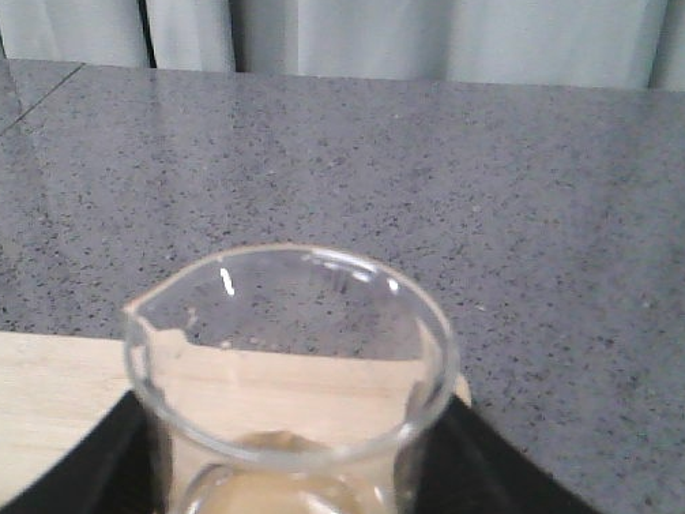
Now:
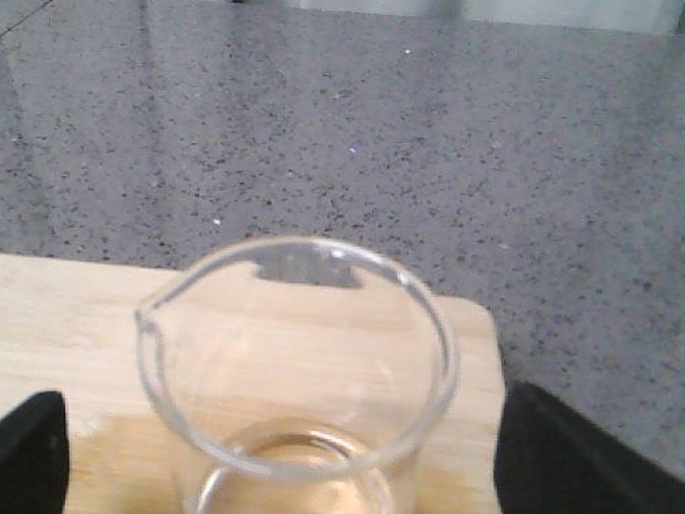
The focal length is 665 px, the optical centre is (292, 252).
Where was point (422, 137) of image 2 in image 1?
[409, 202]
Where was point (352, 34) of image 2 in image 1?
[345, 101]
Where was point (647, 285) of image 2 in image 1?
[610, 342]
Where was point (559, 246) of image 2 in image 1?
[531, 306]
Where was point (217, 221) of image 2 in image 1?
hidden
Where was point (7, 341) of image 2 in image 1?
[45, 415]
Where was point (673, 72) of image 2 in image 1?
[643, 129]
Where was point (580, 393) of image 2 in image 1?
[545, 446]
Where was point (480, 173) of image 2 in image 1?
[460, 237]
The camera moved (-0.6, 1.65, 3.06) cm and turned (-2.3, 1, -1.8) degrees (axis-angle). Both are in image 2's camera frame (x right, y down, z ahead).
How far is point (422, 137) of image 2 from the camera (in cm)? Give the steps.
In image 1: (409, 202)
Lens distortion: small
With the camera's turn undone = (409, 202) rotated by (2.3, -1, 1.8) degrees = (399, 179)
Shift in y = 179 - 137 = 42 px
Pixels from centre = 179 - 252 = -73 px
Depth = (focal length * move down - pixels from centre * move ahead) / shift = (665 * 1.65 - (-73) * 3.06) / 42 = (1097.25 - (-223.38)) / 42 = 1320.63 / 42 = 31.4 cm
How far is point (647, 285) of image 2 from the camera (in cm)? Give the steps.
In image 1: (610, 342)
Lens distortion: small
With the camera's turn undone = (610, 342) rotated by (2.3, -1, 1.8) degrees = (592, 324)
Shift in x = 592 - 647 = -55 px
Pixels from centre = 592 - 292 = 300 px
Depth = (focal length * move right - pixels from centre * move ahead) / shift = (665 * (-0.6) - 300 * 3.06) / (-55) = (-399 - 918) / (-55) = -1317 / (-55) = 23.9 cm
